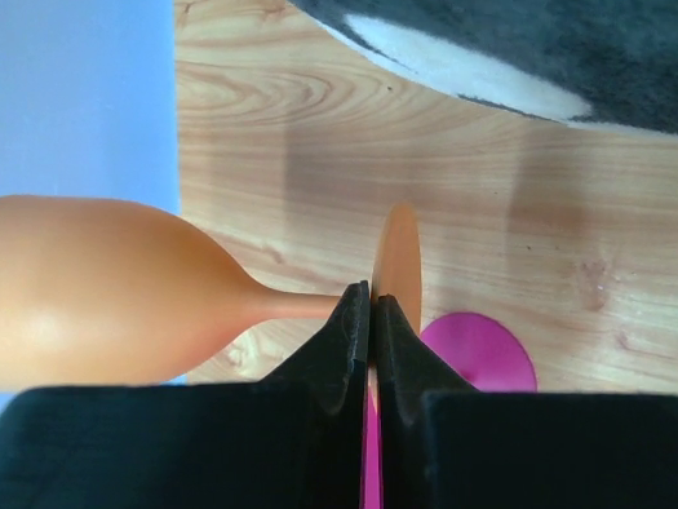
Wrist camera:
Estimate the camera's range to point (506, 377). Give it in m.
0.266 meters
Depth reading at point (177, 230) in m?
0.173 meters
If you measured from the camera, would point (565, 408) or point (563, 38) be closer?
point (565, 408)
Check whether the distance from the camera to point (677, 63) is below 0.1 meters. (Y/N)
Y
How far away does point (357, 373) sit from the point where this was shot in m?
0.087 meters
